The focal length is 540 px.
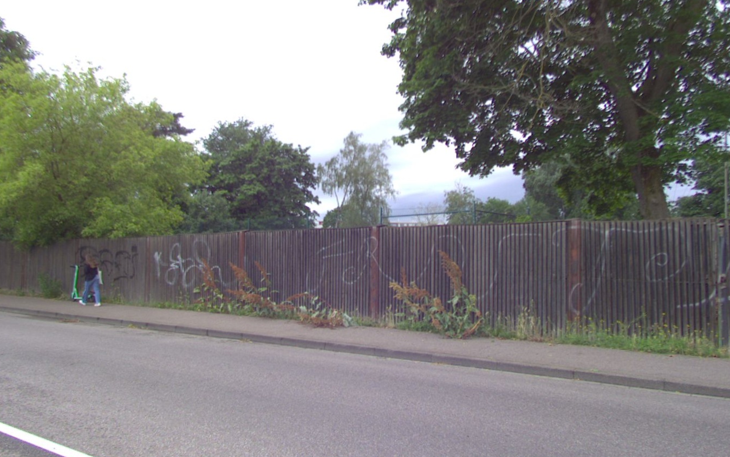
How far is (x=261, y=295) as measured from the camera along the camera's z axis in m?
13.3

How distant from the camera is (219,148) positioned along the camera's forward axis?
71183mm

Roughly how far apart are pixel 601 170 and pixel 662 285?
478 inches

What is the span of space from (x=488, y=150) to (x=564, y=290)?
8.91m

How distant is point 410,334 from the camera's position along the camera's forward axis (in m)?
10.2

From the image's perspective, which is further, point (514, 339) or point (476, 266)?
point (476, 266)

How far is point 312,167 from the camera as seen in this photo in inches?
2690

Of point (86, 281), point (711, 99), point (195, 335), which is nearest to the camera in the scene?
point (195, 335)

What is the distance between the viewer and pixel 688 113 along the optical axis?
1443cm

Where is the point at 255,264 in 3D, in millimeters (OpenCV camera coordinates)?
(-2744, 876, 13348)

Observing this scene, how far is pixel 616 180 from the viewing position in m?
20.8

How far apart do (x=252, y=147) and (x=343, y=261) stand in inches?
2275

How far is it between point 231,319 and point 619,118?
13.1m

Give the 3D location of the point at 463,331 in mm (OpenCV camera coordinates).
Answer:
(1766, 1814, 9906)

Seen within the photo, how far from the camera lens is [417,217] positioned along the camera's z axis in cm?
1618

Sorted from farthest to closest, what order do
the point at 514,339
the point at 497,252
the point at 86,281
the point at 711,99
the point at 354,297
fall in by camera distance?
the point at 86,281 → the point at 711,99 → the point at 354,297 → the point at 497,252 → the point at 514,339

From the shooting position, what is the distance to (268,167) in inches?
2725

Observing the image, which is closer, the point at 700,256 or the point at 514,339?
the point at 700,256

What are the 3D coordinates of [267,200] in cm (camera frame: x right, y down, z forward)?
(-1450, -403, 7896)

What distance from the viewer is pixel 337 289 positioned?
39.6 ft

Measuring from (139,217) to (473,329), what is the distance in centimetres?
1271

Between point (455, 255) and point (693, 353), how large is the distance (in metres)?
4.08

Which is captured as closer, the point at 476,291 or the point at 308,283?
the point at 476,291
